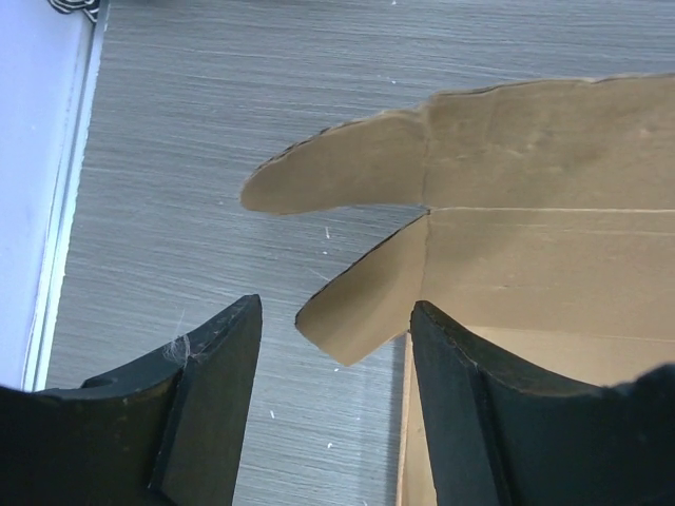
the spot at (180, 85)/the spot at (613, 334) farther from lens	the spot at (180, 85)
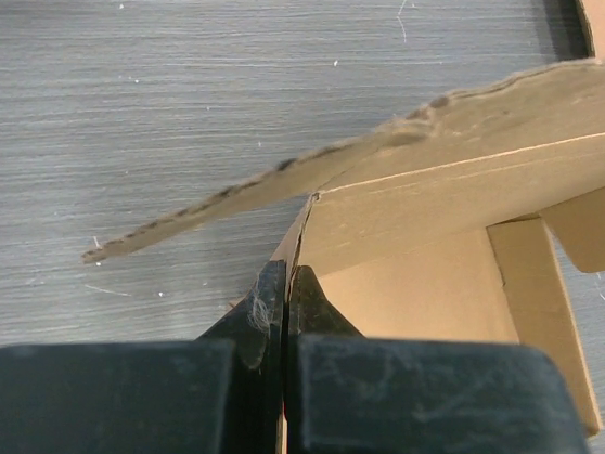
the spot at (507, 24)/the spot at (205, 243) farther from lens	the spot at (507, 24)
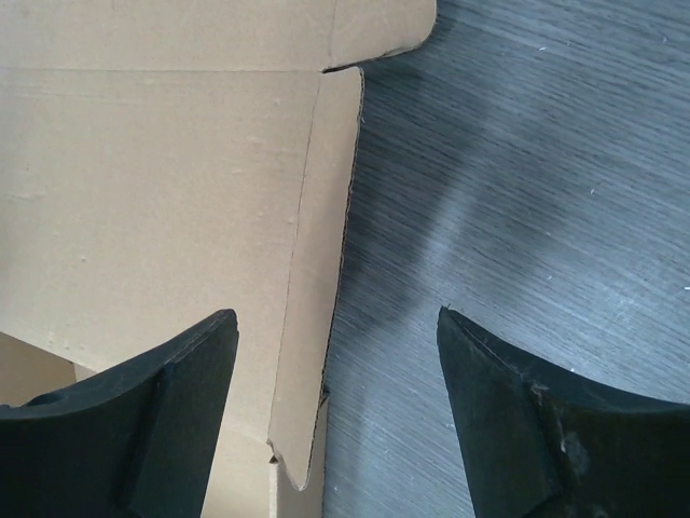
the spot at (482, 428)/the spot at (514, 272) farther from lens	the spot at (514, 272)
